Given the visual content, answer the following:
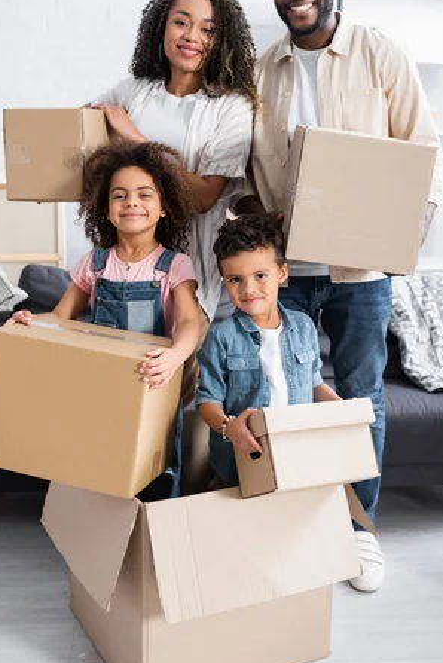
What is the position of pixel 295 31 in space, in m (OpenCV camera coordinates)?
(0.16, -0.64, 1.74)

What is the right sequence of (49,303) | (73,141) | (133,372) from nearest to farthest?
(133,372), (73,141), (49,303)

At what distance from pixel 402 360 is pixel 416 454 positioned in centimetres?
33

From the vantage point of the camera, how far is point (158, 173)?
1.61m

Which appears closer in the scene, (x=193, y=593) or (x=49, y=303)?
(x=193, y=593)

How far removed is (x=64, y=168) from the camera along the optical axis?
168 cm

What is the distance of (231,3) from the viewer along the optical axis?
1.71 meters

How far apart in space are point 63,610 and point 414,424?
1.02 m

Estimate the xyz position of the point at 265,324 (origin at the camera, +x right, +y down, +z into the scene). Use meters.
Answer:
(0.09, -0.01, 1.69)

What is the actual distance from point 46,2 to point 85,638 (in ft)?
9.31

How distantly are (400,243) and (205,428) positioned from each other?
585mm

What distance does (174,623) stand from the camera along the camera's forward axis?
1.47 meters

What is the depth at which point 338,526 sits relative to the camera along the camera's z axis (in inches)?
63.3

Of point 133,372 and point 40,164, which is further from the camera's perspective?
point 40,164

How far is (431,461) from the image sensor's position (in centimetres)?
229

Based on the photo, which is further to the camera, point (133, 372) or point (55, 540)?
point (55, 540)

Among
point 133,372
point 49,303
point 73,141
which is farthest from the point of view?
point 49,303

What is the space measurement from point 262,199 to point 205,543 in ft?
2.46

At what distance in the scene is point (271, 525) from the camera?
1543 mm

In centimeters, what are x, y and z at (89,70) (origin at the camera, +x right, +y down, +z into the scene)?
(-60, -118, 373)

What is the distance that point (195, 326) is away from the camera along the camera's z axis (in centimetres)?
159

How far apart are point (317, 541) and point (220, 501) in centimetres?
21

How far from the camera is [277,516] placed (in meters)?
1.55
